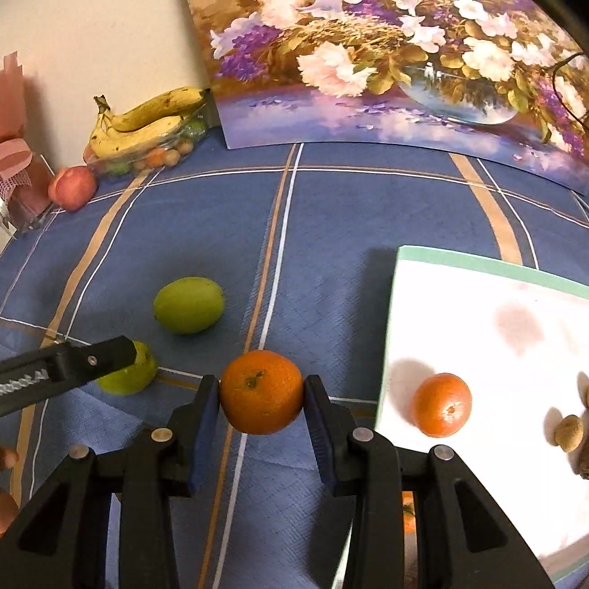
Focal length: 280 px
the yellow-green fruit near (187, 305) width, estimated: 4.9 centimetres
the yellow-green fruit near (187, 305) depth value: 17.7 centimetres
